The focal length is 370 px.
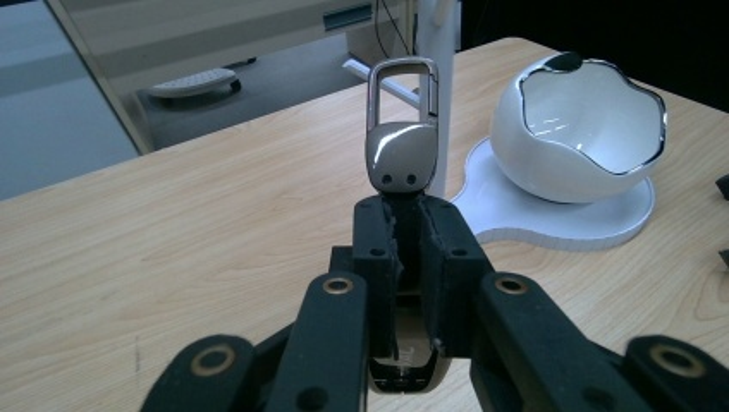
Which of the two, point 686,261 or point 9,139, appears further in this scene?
point 9,139

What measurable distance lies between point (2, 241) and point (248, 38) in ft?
3.81

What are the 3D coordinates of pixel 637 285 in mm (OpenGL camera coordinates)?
(207, -61, -281)

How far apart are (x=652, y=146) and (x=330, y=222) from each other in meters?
0.28

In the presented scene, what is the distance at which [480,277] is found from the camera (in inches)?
3.05

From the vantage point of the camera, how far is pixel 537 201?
0.33 m

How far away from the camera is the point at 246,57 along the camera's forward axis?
1.37 metres

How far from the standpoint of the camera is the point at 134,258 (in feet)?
1.11

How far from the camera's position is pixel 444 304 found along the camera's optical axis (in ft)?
0.26

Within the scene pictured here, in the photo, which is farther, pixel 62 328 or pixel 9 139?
pixel 9 139

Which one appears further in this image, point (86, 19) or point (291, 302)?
point (86, 19)

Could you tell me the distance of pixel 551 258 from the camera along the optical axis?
0.30m

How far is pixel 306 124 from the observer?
1.589ft

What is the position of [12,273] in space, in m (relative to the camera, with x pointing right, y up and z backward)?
(-0.319, -0.061, -0.336)

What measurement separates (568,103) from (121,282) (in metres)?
0.43

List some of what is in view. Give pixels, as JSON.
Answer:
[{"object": "metal key-ring clip", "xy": [399, 129]}]

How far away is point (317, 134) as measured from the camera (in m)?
0.47

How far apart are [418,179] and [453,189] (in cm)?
27.4
